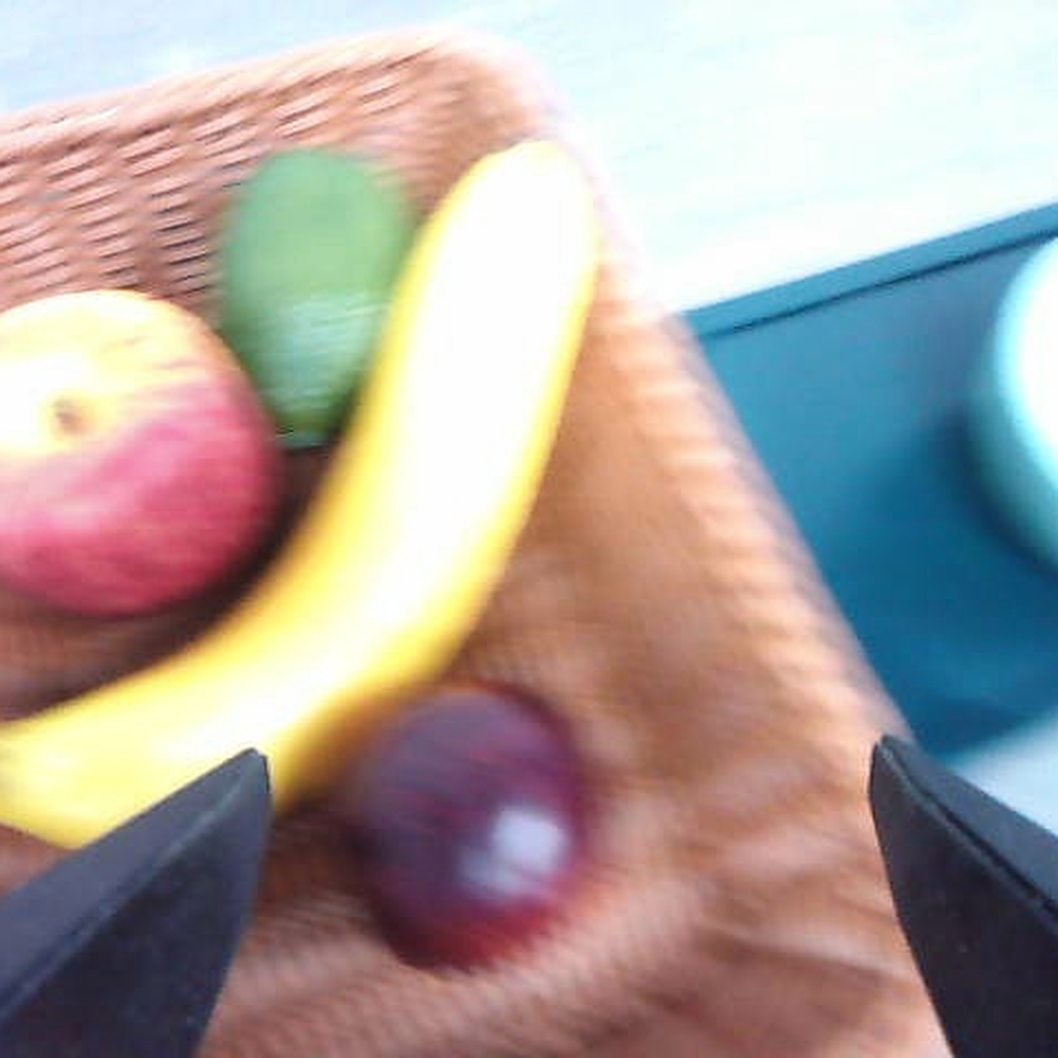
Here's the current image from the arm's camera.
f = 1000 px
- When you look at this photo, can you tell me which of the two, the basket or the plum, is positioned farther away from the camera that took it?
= basket
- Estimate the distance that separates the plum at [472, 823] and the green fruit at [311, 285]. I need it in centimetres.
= 13.7
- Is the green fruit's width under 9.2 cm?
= yes
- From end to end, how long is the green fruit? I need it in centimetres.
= 6.8
